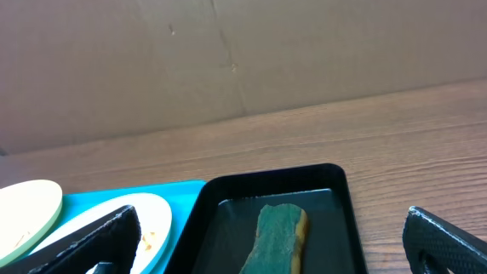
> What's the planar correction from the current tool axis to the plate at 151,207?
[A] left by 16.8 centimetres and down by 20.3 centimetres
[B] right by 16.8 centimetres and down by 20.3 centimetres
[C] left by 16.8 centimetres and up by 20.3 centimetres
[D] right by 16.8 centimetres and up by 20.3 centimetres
[A] left by 16.8 centimetres and down by 20.3 centimetres
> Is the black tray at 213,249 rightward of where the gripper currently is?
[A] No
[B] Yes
[A] No
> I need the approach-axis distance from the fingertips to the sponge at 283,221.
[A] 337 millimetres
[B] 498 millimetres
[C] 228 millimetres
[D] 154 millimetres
[D] 154 millimetres
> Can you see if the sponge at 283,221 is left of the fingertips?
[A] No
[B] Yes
[A] No
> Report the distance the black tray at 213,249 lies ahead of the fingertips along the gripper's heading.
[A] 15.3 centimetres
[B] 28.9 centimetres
[A] 15.3 centimetres
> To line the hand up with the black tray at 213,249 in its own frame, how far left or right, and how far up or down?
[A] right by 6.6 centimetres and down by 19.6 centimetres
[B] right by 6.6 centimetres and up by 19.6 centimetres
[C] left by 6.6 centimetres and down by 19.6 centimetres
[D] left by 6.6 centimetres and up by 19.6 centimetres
[C] left by 6.6 centimetres and down by 19.6 centimetres
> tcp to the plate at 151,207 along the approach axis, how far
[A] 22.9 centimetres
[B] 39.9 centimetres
[A] 22.9 centimetres
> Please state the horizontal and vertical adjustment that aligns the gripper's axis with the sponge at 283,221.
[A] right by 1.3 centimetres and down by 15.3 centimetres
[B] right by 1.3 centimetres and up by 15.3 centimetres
[A] right by 1.3 centimetres and down by 15.3 centimetres
